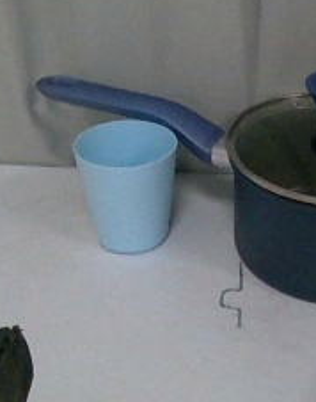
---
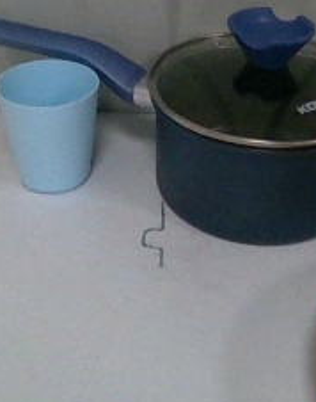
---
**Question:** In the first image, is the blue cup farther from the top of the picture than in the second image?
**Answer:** yes

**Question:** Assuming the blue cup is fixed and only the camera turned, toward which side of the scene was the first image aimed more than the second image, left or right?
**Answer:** left

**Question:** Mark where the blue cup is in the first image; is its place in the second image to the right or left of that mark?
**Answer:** left

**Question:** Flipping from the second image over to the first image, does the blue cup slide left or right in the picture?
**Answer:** right

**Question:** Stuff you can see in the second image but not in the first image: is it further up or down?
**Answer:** down

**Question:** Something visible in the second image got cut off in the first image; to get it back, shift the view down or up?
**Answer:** down

